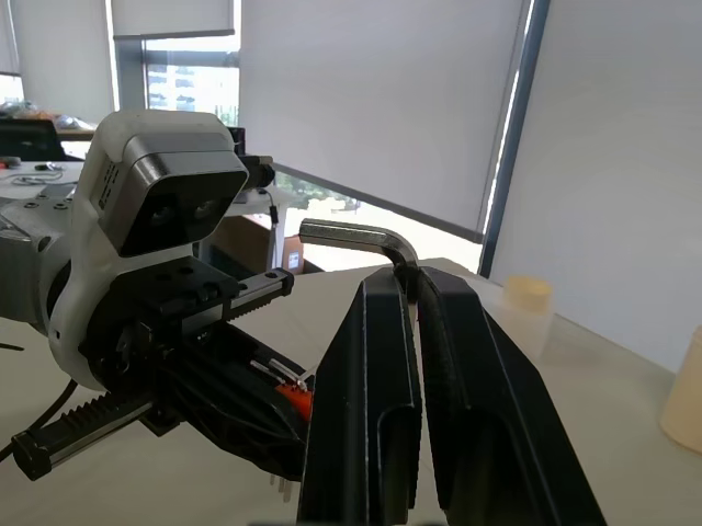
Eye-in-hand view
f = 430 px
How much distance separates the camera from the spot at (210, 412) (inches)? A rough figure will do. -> 5 inches
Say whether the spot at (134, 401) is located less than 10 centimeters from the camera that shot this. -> no
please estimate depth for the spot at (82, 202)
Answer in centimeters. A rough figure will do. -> 14 centimeters
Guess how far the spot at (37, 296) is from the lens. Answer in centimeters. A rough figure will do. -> 18 centimeters
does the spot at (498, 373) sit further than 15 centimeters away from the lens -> no
